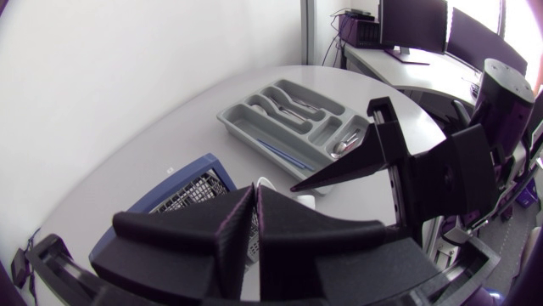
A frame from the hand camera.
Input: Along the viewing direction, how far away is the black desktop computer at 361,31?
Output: 96.6 centimetres
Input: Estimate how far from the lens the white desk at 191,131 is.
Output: 58.3 centimetres
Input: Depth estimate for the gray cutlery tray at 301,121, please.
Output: 52.1 centimetres
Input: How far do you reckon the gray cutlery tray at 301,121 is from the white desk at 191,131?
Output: 34.1 centimetres
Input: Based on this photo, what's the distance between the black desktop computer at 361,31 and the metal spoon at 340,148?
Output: 96.1 centimetres
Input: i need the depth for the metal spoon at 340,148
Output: 45.6 centimetres
